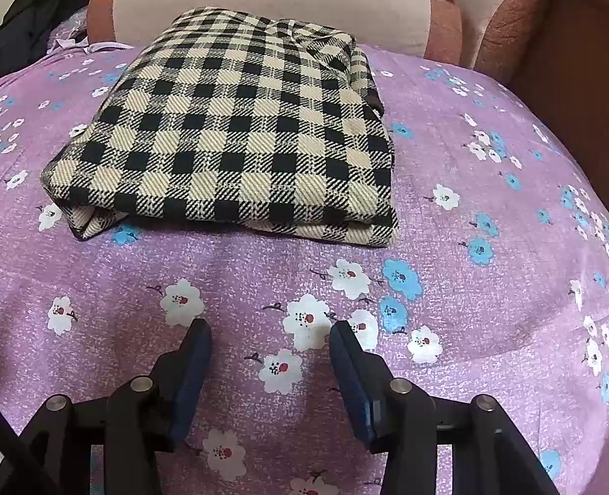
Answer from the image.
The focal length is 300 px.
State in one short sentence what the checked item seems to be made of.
It seems to be made of woven fabric.
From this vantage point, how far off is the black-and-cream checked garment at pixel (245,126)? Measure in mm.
158 mm
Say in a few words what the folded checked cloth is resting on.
a purple floral sheet
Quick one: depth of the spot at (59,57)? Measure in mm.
375 mm
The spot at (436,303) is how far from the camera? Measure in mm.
155 mm
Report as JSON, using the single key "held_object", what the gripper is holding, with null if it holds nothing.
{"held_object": null}
